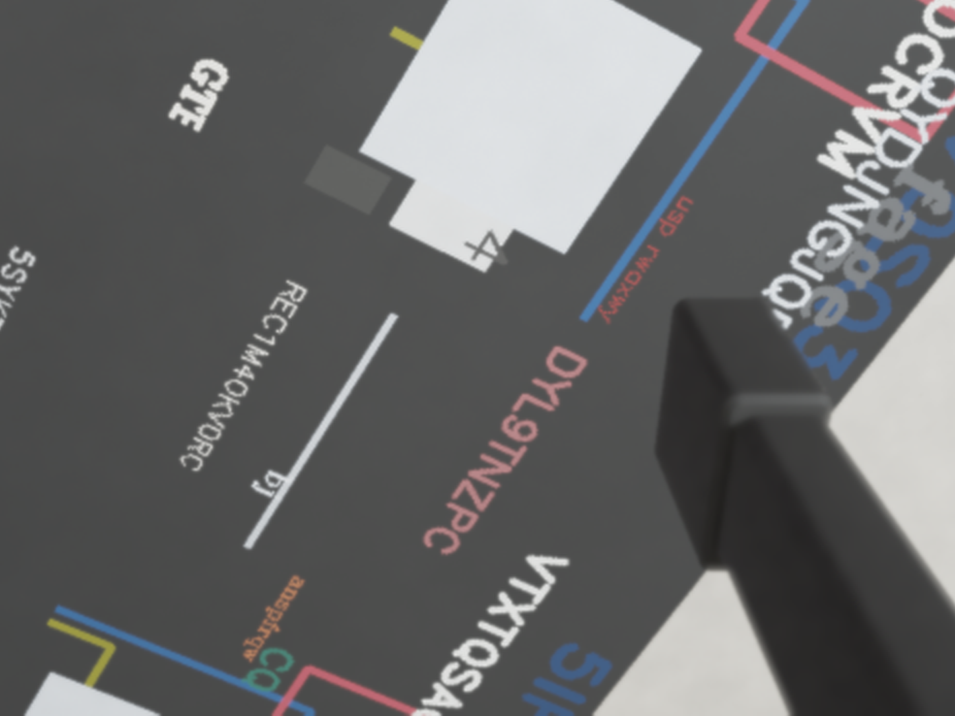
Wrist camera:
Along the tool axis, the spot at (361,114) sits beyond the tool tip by 11in.
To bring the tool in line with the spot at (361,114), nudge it right.
